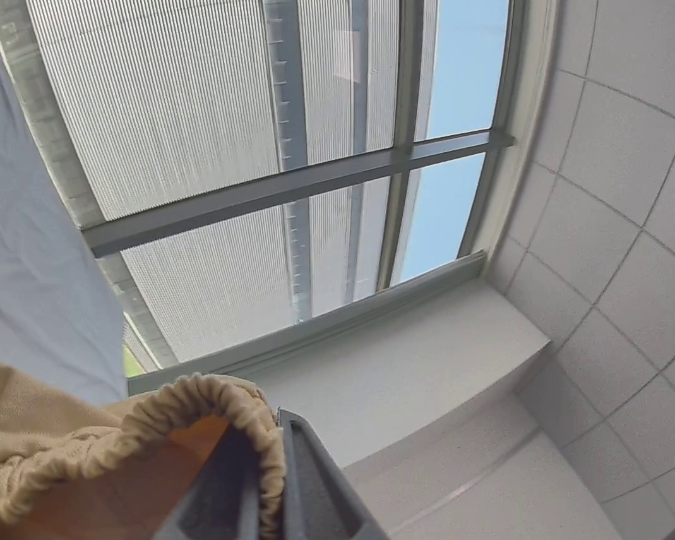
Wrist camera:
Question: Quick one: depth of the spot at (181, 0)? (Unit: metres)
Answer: 0.81 meters

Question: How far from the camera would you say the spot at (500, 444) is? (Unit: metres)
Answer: 2.53 meters

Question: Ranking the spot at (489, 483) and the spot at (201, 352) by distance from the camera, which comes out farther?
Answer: the spot at (489, 483)

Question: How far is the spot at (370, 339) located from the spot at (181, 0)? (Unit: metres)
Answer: 2.15 meters

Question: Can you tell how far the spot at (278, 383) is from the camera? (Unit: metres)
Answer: 1.96 meters

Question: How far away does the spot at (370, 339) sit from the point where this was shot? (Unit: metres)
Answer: 2.27 meters

